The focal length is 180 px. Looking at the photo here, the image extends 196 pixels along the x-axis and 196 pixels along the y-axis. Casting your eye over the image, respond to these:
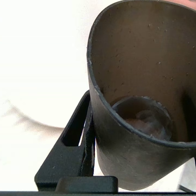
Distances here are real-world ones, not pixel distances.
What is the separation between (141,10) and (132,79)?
1.65 inches

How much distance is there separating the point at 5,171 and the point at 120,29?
0.856 ft

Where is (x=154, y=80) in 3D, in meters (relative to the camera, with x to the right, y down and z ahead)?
(0.036, -0.011, 0.108)

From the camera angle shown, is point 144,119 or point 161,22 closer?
point 161,22

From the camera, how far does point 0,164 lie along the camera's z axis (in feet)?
0.882

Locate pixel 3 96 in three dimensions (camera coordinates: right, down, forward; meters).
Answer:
(-0.165, -0.003, 0.341)

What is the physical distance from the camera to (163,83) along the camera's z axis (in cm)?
10.5

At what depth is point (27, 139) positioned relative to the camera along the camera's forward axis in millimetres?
294

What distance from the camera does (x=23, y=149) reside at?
283mm

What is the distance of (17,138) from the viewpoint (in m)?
0.294

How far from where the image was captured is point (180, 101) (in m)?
0.099

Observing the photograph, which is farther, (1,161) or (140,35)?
(1,161)

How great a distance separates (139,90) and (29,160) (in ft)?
0.727

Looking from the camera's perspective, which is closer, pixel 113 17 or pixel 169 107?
pixel 113 17

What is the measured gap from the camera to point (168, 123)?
11.0 centimetres

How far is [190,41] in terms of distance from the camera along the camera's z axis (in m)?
0.079

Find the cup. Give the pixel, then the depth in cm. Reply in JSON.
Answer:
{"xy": [167, 76], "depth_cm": 10.0}
